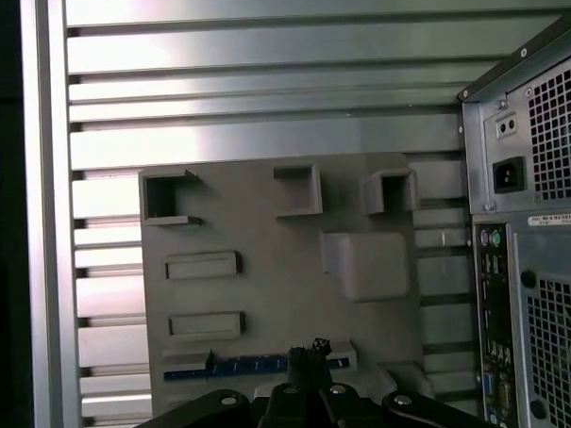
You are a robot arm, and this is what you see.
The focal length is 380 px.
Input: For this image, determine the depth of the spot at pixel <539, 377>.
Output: Estimated at 227 millimetres.
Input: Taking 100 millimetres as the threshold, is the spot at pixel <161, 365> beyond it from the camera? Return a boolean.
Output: True
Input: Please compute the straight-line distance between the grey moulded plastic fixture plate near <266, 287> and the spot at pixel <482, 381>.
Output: roughly 186 millimetres
